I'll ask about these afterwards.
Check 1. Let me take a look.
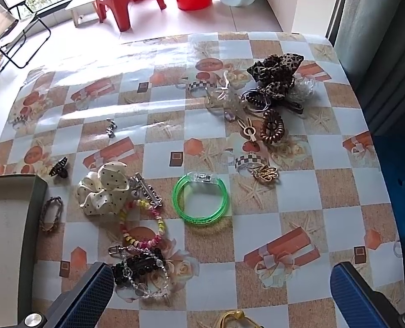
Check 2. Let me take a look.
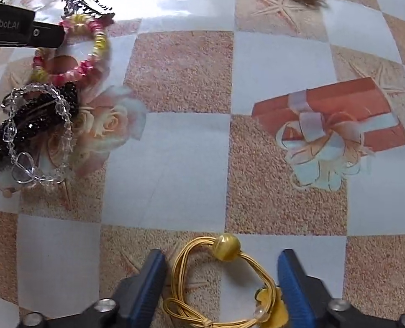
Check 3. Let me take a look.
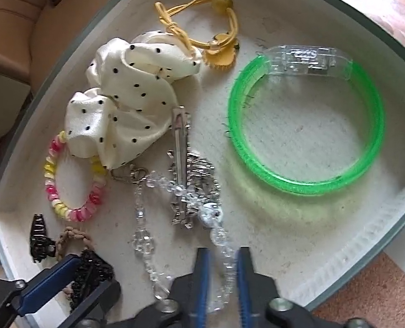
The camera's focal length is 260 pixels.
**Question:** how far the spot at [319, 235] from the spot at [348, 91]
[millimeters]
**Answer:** Somewhere around 76mm.

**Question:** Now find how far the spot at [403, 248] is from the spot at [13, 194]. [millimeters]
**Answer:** Around 303mm.

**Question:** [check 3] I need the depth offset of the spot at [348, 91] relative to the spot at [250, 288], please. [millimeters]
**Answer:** 31mm farther.

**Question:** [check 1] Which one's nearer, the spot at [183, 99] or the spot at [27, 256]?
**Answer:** The nearer one is the spot at [27, 256].

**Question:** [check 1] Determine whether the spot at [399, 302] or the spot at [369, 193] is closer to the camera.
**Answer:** I'd say the spot at [399, 302].

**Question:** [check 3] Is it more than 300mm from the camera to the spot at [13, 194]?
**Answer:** No

